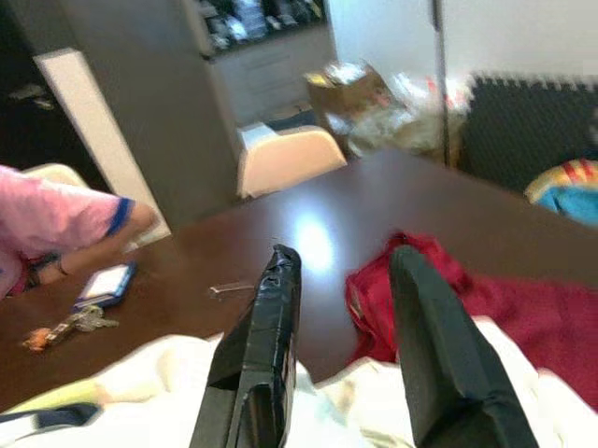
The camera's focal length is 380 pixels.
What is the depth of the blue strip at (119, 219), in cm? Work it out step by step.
True span ≈ 7.4 cm
Edge pixels: (114, 233), (128, 199)
Span in pixels = √((128 - 114)² + (233 - 199)²) = 37 px
Distance from the camera = focal length · true span / span in pixels = 380 · 7.4 / 37 = 76.0 cm
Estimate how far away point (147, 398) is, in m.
0.24
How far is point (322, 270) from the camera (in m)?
0.47
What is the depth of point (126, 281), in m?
0.55
